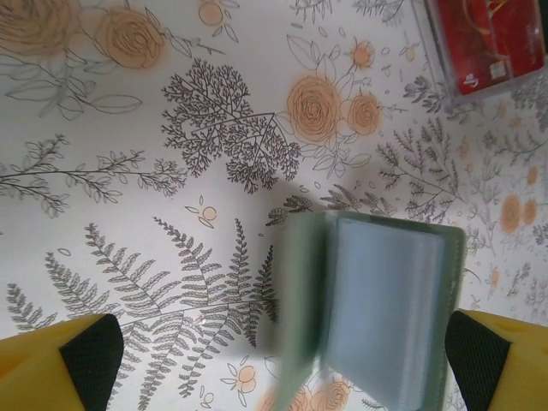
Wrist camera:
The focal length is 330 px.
Question: If the reddish credit card located at column 495, row 40 were pushed to the left in the image, would it end up nearer the photo's centre?
Answer: Yes

Question: If the camera were rotated 180 degrees about its viewing axis, would the reddish credit card located at column 495, row 40 appear to the right of the gripper?
Answer: No

